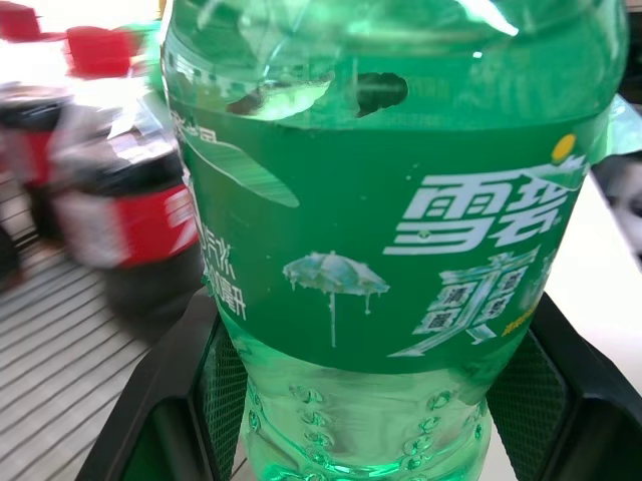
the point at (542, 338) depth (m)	0.065
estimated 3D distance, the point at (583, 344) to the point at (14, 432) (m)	0.232
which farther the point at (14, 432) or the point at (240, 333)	point at (14, 432)
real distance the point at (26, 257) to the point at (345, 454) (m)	0.288
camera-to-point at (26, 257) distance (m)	0.269
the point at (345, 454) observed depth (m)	0.070
